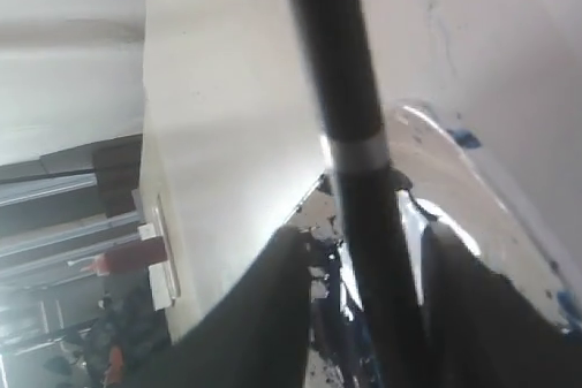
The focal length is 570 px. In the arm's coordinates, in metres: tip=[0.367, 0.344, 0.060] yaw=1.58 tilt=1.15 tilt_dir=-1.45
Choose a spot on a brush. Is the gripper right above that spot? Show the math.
Brush: pixel (342, 73)
Spot straight below the gripper: (555, 218)
Error right in the picture ~ 0.013 m (measured parallel to the ground, though from here the point appears left of the landing spot)
Error up in the picture ~ 0.052 m
Picture right, in the arm's axes = (cos(yaw), sin(yaw)) = (cos(1.58), sin(1.58)) = (-0.009, 1.000)
Picture up, in the arm's axes = (-sin(yaw), cos(yaw)) = (-1.000, -0.009)
Move = error right * picture right + error up * picture up = 0.013 * (-0.009, 1.000) + 0.052 * (-1.000, -0.009) = (-0.052, 0.013) m
Target = tip + move = (0.367, 0.344) + (-0.052, 0.013) = (0.315, 0.357) m
Length of the move = sqrt((-0.052)**2 + 0.013**2) = 0.054 m
Lined up (within 0.02 m)? 0.054 >= 0.02, so no
